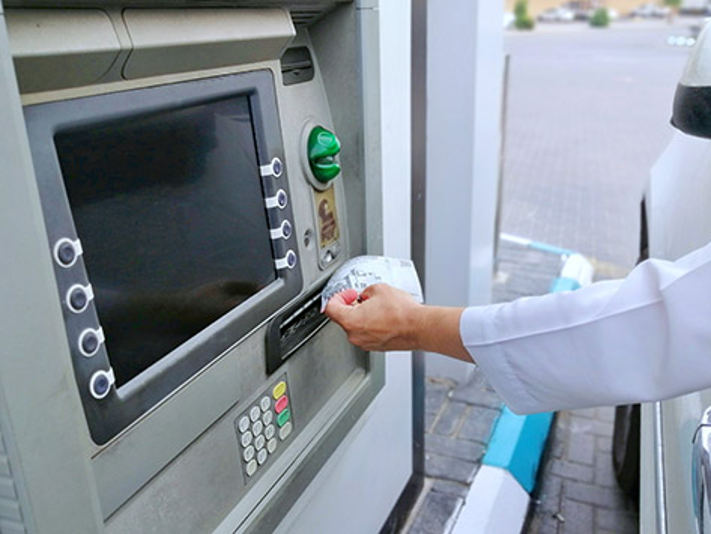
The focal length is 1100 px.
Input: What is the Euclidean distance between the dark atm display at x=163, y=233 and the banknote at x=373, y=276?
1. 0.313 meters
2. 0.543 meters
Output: 1
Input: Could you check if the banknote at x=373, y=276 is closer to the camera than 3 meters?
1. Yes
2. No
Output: 1
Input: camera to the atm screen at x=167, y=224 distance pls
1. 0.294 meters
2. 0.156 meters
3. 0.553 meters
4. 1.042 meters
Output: 4
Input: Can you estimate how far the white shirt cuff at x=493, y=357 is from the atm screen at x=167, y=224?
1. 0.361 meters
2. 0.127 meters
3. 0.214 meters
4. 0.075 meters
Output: 1
